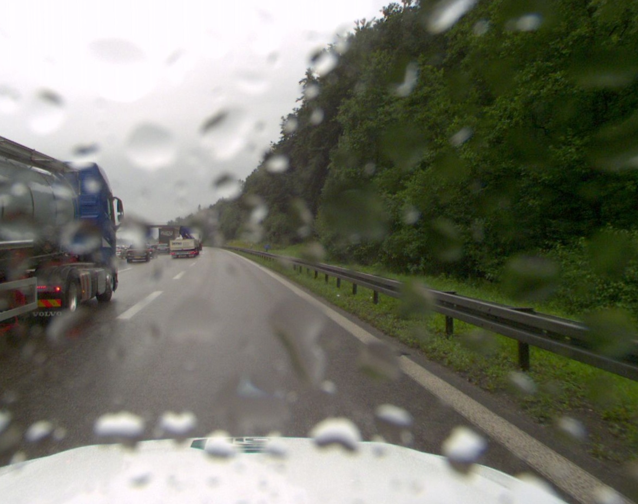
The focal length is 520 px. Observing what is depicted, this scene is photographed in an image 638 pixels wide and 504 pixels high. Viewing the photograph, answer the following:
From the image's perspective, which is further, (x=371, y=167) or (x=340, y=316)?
(x=371, y=167)

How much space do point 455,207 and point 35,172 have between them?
53.7 ft

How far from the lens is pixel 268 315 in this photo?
10907 mm

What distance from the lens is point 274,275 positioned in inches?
915

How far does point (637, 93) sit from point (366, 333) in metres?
11.5

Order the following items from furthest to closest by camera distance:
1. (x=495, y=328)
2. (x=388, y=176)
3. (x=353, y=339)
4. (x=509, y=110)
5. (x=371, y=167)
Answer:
(x=371, y=167) > (x=388, y=176) > (x=509, y=110) > (x=353, y=339) > (x=495, y=328)

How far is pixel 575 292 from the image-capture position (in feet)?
48.0

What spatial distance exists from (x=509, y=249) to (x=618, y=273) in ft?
32.8

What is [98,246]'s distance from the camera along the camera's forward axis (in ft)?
41.3

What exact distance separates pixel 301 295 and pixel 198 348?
7.52 metres

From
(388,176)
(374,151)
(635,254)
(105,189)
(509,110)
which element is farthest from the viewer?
(374,151)

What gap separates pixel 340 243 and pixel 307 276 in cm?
1740

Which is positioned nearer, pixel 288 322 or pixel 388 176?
pixel 288 322

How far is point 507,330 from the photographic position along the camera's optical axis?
6056 millimetres

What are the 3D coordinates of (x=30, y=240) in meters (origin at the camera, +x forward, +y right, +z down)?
(7.97, -4.77, -0.18)

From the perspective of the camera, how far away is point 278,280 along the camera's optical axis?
66.7 feet

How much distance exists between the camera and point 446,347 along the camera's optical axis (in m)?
7.25

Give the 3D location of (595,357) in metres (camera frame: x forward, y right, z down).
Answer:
(4.69, 2.15, 0.82)

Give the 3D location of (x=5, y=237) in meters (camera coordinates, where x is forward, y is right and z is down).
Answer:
(7.54, -4.94, -0.21)

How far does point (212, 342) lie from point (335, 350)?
1999 mm

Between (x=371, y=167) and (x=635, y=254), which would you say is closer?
(x=635, y=254)

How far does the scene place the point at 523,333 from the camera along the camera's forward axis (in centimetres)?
566

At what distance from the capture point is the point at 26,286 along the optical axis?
8897 millimetres
